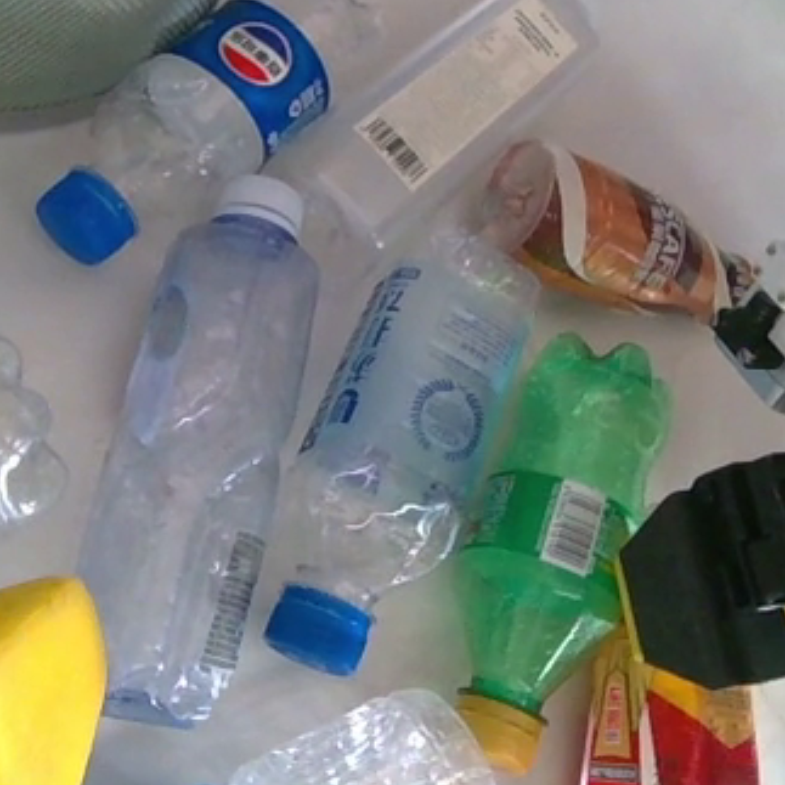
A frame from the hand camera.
In which direction and by how much should the end effector translate sideways to align with the white barcode label seen at (572, 538) (centimeters)?
Right 4.1 centimeters

Let me know the depth of the white barcode label seen at (572, 538). [centimeters]
33.2 centimeters

